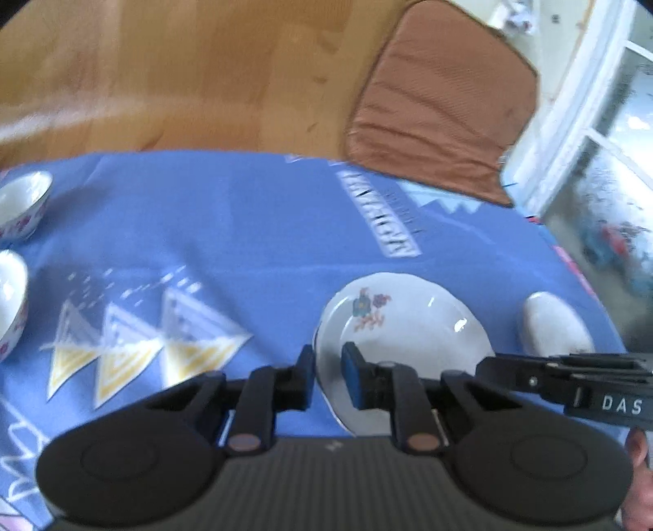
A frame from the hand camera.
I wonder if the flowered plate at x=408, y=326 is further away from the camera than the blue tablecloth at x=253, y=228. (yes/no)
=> no
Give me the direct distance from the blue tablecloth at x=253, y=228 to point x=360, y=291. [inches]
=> about 5 inches
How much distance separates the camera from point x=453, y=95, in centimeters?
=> about 41 centimeters
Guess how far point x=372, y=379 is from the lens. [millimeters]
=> about 105 millimeters
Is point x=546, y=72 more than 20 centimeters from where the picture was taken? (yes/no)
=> yes
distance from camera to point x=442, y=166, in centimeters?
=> about 50 centimeters
